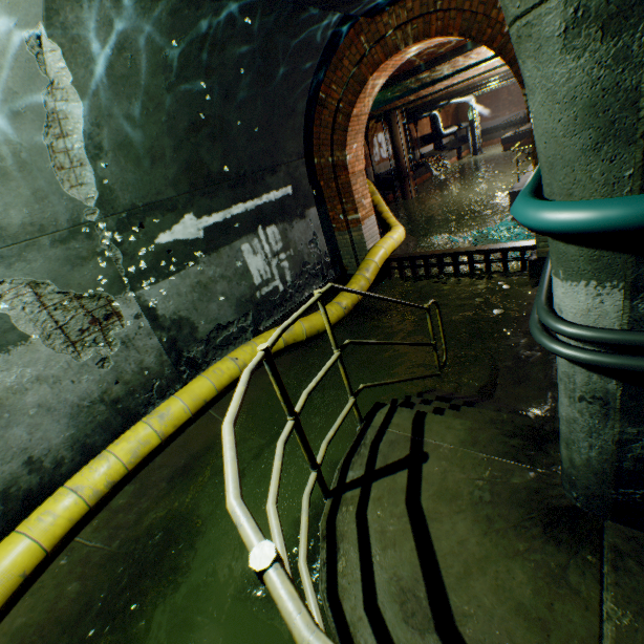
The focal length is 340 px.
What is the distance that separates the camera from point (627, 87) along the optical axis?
0.92 metres

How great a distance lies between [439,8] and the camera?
4.66m

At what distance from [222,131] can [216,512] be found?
16.5 ft

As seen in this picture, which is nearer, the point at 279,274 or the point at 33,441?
the point at 33,441

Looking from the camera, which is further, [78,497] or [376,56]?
[376,56]

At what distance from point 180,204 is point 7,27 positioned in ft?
7.68

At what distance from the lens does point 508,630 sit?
150 centimetres

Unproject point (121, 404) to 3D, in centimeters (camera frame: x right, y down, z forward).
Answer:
(-258, 106, 431)

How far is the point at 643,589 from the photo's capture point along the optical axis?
1488 mm

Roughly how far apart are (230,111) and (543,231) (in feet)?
16.3

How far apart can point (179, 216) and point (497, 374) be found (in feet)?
15.5

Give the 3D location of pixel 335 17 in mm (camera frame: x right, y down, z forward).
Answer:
(187, -4392, 4808)

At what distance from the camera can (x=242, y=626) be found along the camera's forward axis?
2696 millimetres

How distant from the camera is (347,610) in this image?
174cm

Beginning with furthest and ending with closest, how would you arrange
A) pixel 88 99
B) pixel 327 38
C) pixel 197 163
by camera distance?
pixel 327 38 → pixel 197 163 → pixel 88 99

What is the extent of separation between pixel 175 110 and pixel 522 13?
4313 mm

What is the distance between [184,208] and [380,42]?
13.5 feet

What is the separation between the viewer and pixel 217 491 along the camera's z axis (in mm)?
3843

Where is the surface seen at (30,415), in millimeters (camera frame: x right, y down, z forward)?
(-3062, 986, 3516)

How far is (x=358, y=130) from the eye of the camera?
6695 mm

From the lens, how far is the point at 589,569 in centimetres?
160

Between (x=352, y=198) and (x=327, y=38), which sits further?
(x=352, y=198)

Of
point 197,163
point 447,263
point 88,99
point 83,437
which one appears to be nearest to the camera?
point 88,99
